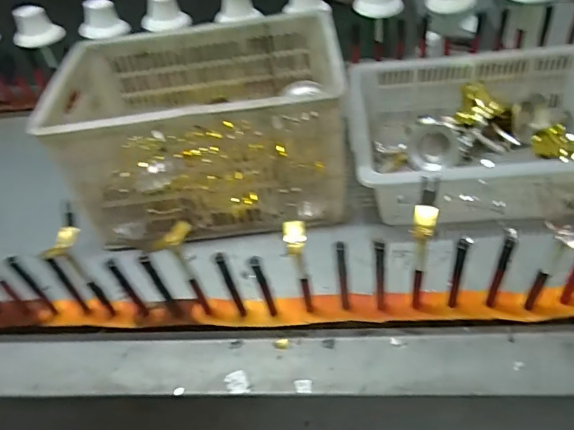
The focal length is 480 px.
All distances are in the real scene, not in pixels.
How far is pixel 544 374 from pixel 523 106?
556mm

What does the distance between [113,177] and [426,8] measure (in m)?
0.754

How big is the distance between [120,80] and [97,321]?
473 mm

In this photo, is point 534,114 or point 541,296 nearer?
point 541,296

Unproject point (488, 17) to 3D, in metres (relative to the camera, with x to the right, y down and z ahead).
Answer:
(0.451, -0.442, 1.077)

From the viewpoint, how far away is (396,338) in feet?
2.280

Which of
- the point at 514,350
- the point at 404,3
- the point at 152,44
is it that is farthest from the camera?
the point at 404,3

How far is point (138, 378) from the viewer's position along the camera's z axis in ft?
2.350

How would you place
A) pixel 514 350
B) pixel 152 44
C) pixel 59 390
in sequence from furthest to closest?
pixel 152 44 > pixel 59 390 > pixel 514 350

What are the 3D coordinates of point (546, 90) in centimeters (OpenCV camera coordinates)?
(55.0, -26.4, 101.5)

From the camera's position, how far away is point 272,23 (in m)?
0.928

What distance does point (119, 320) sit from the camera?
30.49 inches

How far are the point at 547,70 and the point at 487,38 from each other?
176 millimetres

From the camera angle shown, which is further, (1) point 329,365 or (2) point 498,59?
(2) point 498,59

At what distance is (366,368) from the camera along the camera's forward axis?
675 millimetres

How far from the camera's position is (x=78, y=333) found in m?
0.796

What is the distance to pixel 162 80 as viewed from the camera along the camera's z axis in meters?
1.001

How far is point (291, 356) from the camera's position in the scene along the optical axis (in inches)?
27.47

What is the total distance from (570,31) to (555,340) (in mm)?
788

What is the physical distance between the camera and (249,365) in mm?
700

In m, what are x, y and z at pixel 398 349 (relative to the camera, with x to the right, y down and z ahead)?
(0.160, 0.193, 0.684)

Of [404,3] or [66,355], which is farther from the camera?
[404,3]

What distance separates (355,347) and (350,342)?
0.037ft
